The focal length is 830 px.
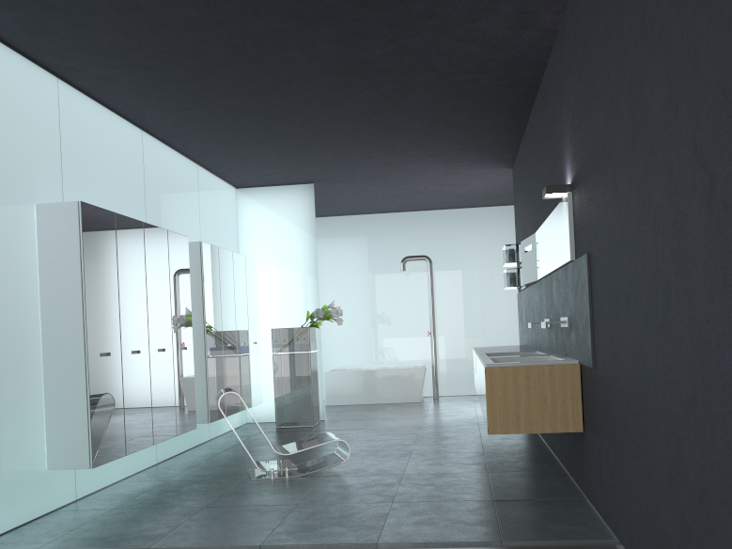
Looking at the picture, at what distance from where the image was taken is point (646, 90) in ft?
13.0

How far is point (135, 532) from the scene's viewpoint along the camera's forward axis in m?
5.96

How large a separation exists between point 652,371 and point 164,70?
5242 millimetres

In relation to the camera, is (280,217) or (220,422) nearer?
(220,422)

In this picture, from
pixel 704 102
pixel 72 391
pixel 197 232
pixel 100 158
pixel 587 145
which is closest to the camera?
pixel 704 102

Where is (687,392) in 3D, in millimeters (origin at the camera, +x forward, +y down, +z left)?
(3433, 489, -1333)

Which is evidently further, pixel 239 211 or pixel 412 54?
pixel 239 211

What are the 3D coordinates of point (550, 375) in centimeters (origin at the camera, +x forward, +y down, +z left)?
(645, 79, -143)

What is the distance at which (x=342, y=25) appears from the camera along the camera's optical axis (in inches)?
263

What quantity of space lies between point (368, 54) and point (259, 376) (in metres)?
6.49

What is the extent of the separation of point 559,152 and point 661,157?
3.58 metres

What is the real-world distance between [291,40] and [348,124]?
286cm

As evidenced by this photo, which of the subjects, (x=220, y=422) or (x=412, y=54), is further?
(x=220, y=422)

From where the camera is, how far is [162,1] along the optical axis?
238 inches

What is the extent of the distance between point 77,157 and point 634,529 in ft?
19.2

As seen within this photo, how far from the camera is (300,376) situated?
12.4 meters

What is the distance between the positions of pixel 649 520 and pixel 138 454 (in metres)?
6.01

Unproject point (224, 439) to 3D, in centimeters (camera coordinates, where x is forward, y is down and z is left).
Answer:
(1128, 226, 194)

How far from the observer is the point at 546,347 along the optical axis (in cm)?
882

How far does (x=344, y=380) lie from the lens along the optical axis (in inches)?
620

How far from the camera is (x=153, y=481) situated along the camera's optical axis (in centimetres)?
811

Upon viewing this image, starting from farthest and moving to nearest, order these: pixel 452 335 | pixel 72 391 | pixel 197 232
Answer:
pixel 452 335 → pixel 197 232 → pixel 72 391

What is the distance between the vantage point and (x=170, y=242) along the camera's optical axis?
29.7 ft
